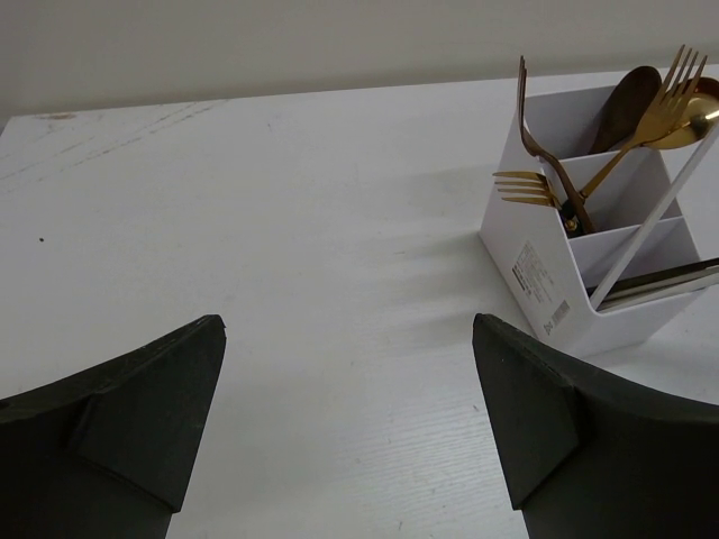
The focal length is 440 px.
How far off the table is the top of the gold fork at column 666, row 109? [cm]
16.0

